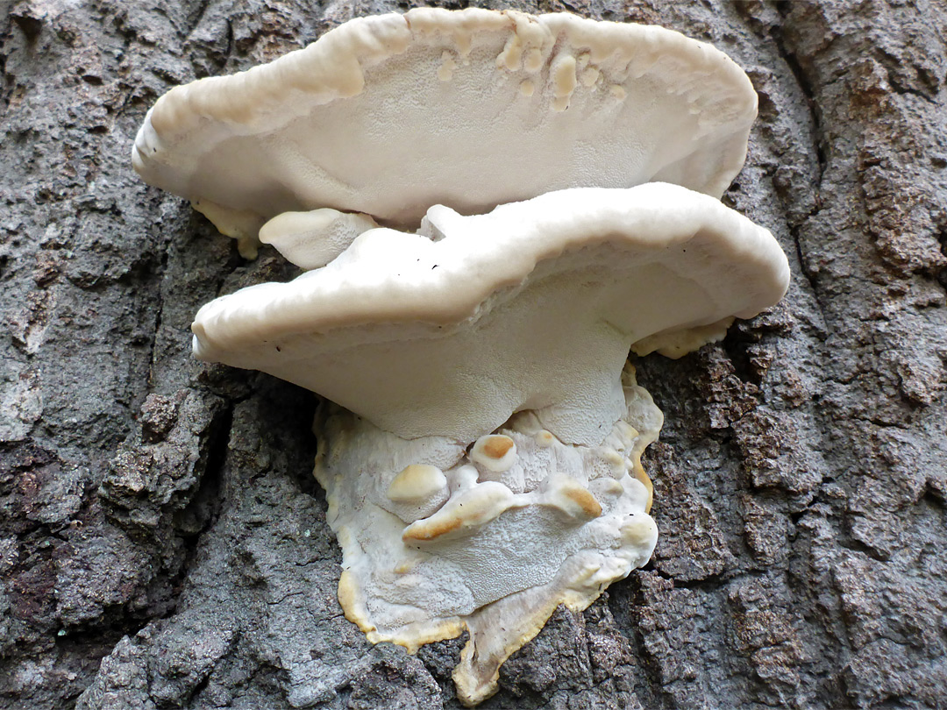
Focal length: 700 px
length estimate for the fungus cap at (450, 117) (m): 0.14
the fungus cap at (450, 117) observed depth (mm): 161
